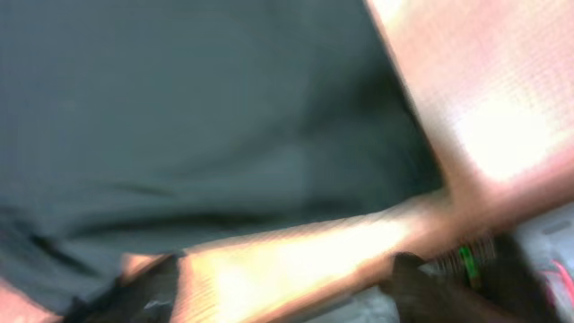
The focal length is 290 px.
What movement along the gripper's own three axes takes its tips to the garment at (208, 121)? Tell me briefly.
5.9 cm to the left, 0.5 cm up and 14.4 cm forward to reach the garment at (208, 121).

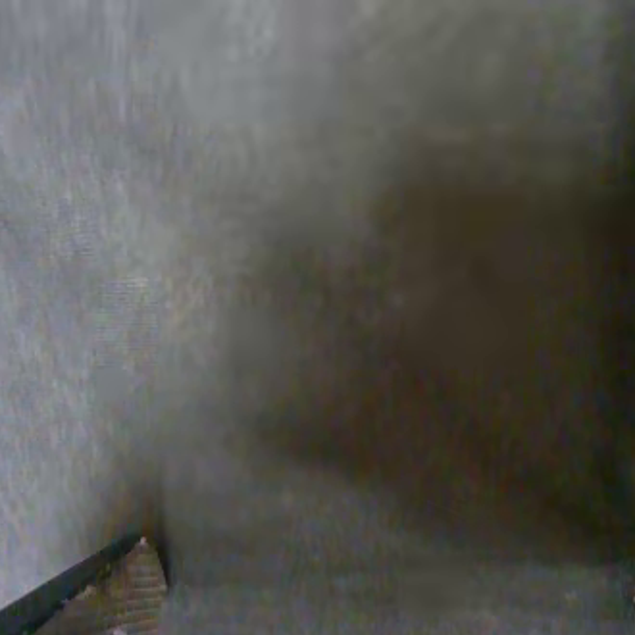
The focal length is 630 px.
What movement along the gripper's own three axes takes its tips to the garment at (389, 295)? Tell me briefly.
0.1 cm to the left, 4.1 cm up and 1.1 cm forward to reach the garment at (389, 295).

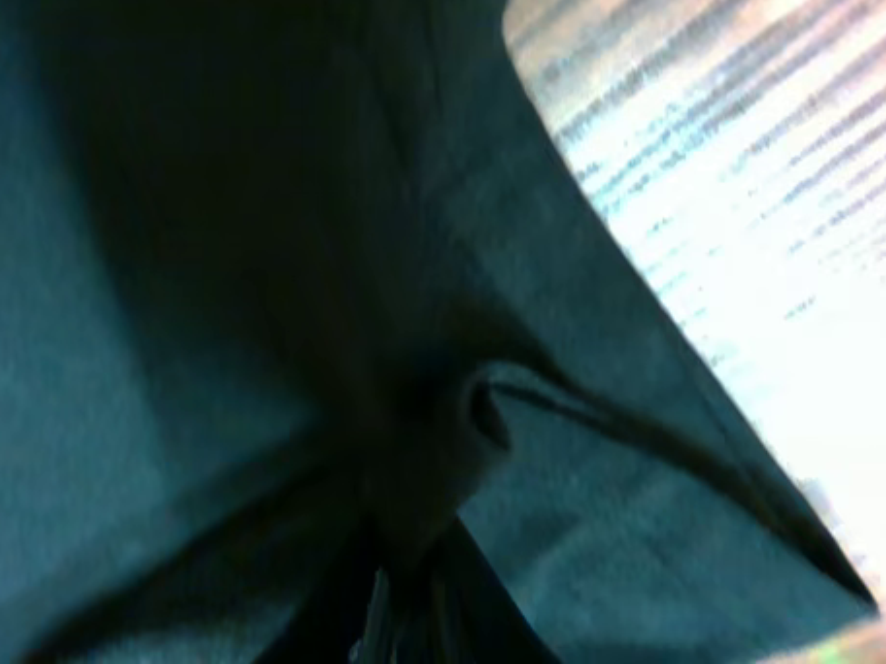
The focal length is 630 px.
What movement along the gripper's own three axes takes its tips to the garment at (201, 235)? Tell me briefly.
2.8 cm to the left, 4.5 cm up and 1.0 cm forward to reach the garment at (201, 235).

